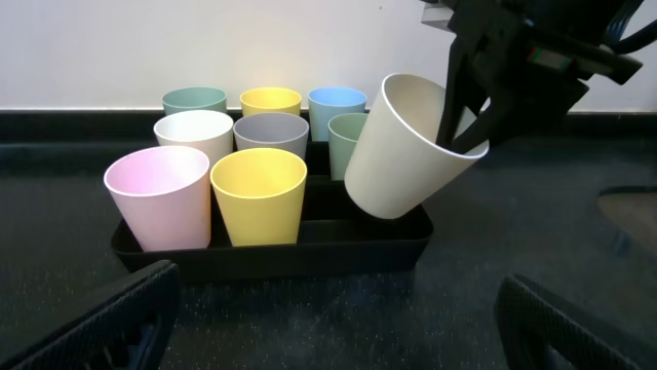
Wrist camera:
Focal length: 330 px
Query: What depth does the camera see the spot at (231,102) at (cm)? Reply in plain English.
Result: The spot at (231,102) sits 47.6 cm from the camera.
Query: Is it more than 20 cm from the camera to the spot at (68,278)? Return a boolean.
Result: true
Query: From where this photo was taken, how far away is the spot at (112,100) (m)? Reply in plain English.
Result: The estimated depth of the spot at (112,100) from the camera is 0.461 m.
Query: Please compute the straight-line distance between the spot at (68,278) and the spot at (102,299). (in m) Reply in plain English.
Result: Measured in 3D, the distance from the spot at (68,278) to the spot at (102,299) is 0.259 m.
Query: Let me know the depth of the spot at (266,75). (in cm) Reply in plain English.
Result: The spot at (266,75) is at a depth of 46.1 cm.
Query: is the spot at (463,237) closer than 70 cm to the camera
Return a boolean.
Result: true
